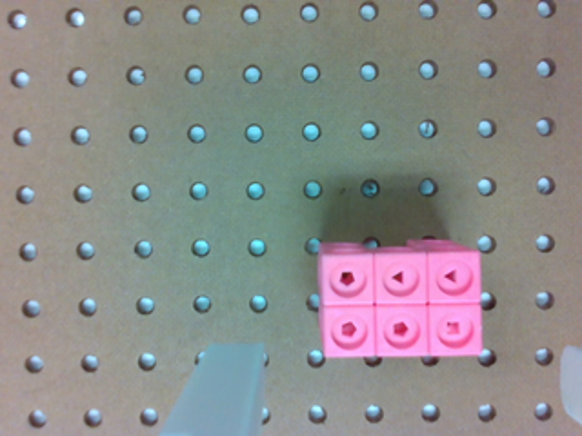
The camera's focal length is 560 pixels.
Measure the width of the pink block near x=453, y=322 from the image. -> 19 mm
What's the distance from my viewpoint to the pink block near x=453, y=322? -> 211 mm
